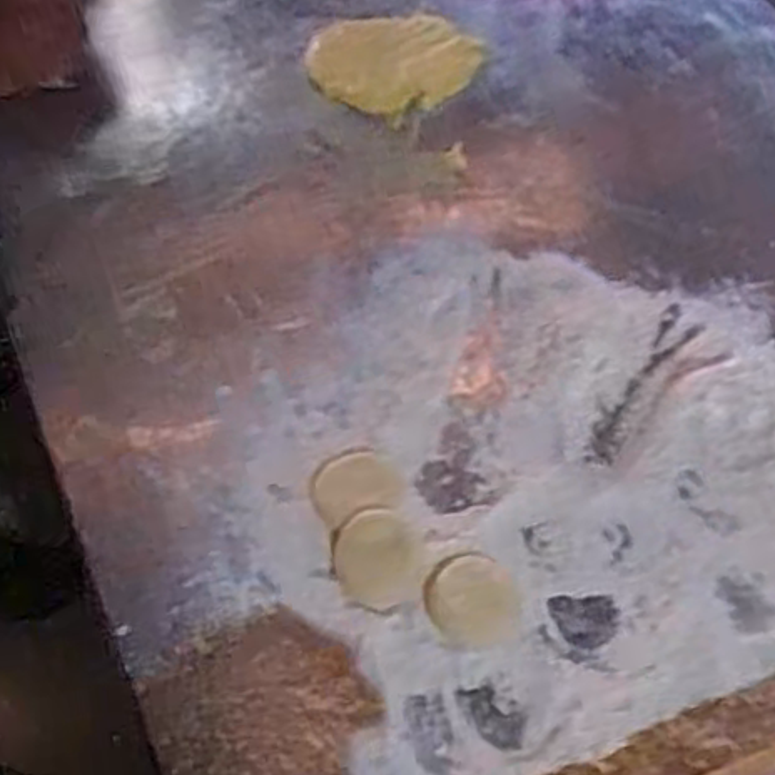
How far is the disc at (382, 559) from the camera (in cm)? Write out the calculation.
Endpoints: (376, 508), (376, 612)
Physical size ≈ 5.6 cm
Apparent size = 612 - 508 = 104 px
Focal length ≈ 1050 px
Distance from the camera = focal length × physical size / apparent size = 1050 × 5.6 / 104 = 56.5 cm
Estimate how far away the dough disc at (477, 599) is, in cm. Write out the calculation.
Endpoints: (423, 599), (519, 599)
Physical size ≈ 5.1 cm
Apparent size = 519 - 423 = 96 px
Distance from the camera = focal length × physical size / apparent size = 1050 × 5.1 / 96 = 55.8 cm
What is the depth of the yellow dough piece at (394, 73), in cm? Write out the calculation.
Endpoints: (305, 72), (485, 55)
Physical size ≈ 13.5 cm
Apparent size = √((485 - 305)² + (72 - 55)²) = 181 px
Distance from the camera = focal length × physical size / apparent size = 1050 × 13.5 / 181 = 78.3 cm
